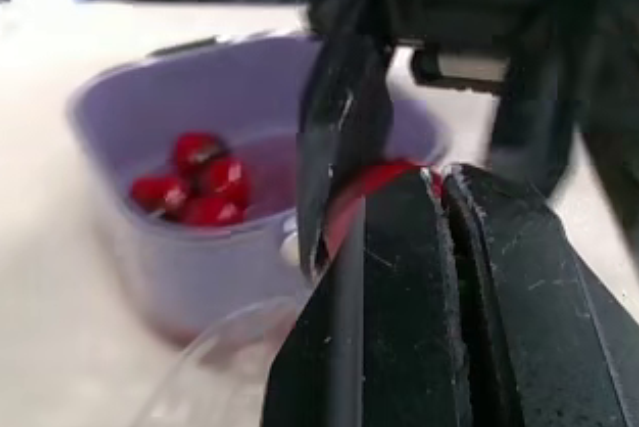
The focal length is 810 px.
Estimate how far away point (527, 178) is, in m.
0.155
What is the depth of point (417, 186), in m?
0.083
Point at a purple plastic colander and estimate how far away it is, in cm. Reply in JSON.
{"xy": [190, 276], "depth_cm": 30.7}
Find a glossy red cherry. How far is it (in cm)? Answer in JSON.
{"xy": [223, 178], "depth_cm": 38.7}
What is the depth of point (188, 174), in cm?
40.1
